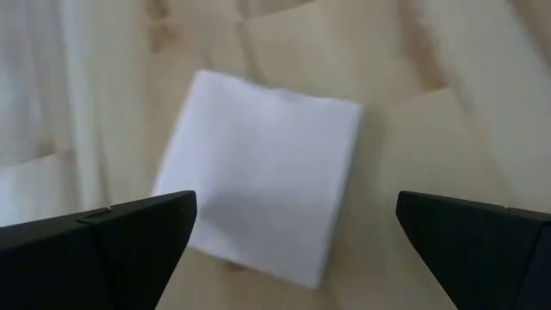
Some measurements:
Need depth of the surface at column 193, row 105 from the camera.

5.2 in

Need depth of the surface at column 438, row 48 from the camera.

5.4 in

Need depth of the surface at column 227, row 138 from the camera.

4.9 in

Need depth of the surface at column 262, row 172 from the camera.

4.7 in

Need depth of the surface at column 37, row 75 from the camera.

5.7 in

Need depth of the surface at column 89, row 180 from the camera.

5.1 in

